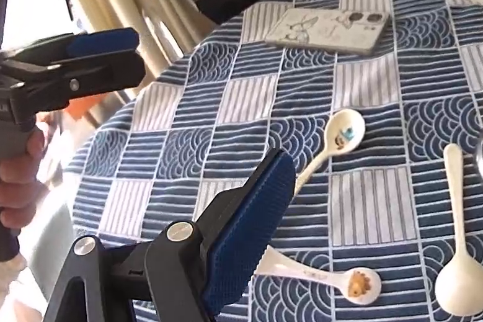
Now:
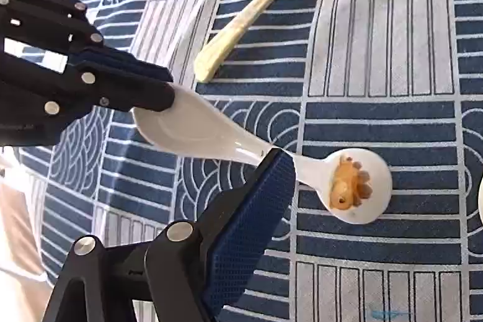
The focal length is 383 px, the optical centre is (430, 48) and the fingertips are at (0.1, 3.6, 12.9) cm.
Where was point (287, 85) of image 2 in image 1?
[318, 241]
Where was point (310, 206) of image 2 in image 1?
[342, 306]
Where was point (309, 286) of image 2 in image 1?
out of view
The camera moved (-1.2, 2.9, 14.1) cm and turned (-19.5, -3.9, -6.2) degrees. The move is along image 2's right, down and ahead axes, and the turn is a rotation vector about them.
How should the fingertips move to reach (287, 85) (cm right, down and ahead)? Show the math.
Match in image 1: (318, 241)
Lens distortion: too large to triangulate
Depth by eye ~ 18.3 cm
Right of the camera ~ -7.2 cm
Down from the camera ~ 1.9 cm
Offset = (right, down, depth) - fingertips = (-7.2, 1.9, 18.3) - (0.1, 3.6, 12.9) = (-7.3, -1.7, 5.4) cm
Between the fingers? no
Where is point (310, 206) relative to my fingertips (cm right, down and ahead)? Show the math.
Match in image 1: (342, 306)
Lens distortion: too large to triangulate
Depth by eye ~ 15.3 cm
Right of the camera ~ -5.3 cm
Down from the camera ~ 7.0 cm
Offset = (right, down, depth) - fingertips = (-5.3, 7.0, 15.3) - (0.1, 3.6, 12.9) = (-5.4, 3.4, 2.4) cm
Between the fingers? no
